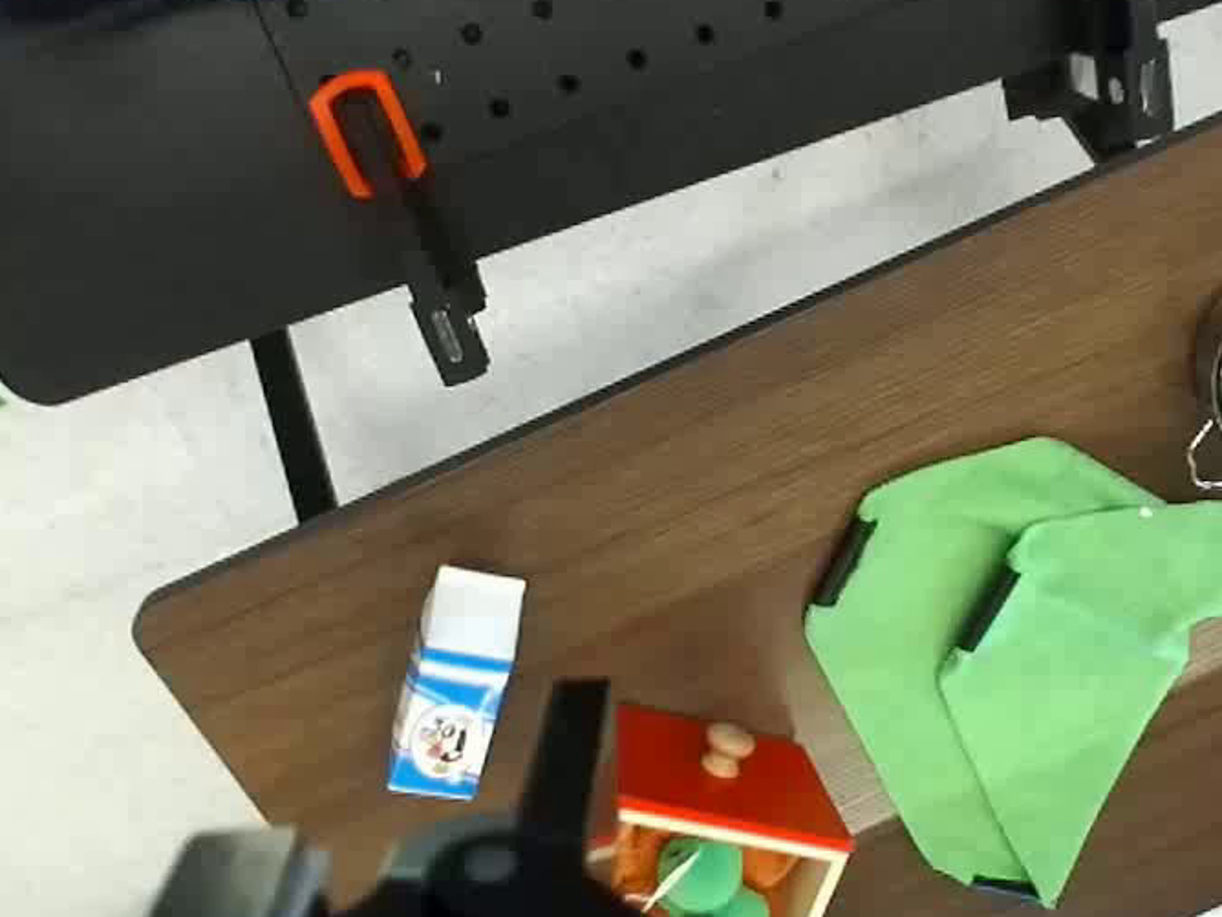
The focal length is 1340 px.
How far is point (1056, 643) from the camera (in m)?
0.677
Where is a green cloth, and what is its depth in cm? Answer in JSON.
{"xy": [1144, 570], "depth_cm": 66.8}
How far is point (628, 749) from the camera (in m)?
0.626
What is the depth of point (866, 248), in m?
1.363
